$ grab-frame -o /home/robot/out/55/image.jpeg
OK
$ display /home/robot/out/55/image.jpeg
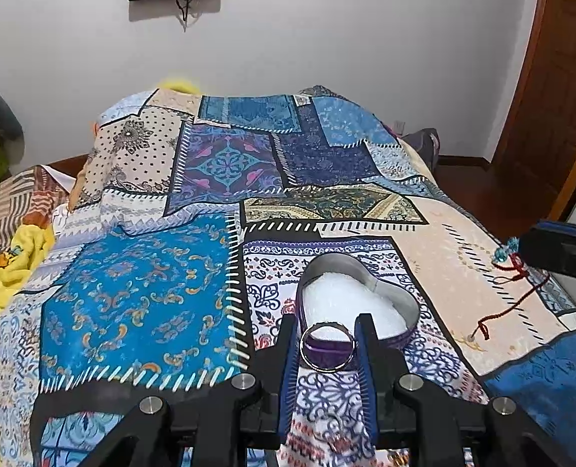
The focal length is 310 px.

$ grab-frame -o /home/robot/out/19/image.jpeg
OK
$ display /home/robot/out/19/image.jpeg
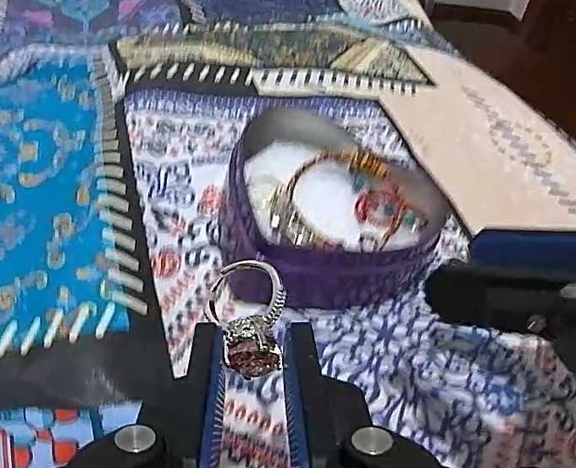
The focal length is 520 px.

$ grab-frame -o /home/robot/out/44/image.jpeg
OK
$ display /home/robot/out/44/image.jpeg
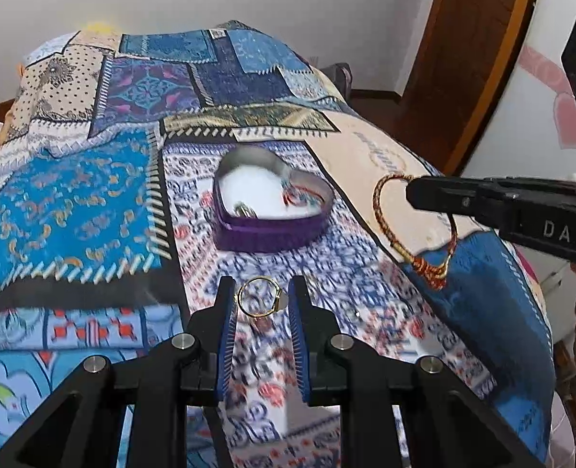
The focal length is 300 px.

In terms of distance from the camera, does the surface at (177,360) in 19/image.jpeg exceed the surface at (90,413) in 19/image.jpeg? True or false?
True.
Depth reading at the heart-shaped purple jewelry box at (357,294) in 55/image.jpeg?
Roughly 24.2 centimeters.
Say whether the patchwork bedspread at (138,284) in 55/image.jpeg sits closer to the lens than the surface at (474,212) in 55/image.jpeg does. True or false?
True.
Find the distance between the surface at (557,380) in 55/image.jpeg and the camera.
The camera is 16.4 centimeters from the surface at (557,380) in 55/image.jpeg.
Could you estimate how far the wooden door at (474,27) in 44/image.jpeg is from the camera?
Maybe 118.4 centimeters.
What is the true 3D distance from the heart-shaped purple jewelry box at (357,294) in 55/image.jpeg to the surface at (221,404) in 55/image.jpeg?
About 18.8 centimeters apart.
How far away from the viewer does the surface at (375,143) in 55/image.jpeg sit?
Maybe 69.0 centimeters.
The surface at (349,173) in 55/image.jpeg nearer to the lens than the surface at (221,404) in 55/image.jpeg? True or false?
False.
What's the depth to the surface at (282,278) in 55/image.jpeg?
Looks like 27.5 centimeters.
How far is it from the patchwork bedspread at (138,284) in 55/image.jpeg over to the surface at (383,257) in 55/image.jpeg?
24.7 centimeters
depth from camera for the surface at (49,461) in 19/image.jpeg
It's 14.0 centimeters away.
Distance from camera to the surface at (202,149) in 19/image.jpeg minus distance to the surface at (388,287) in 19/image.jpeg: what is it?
Around 4.6 centimeters deeper.
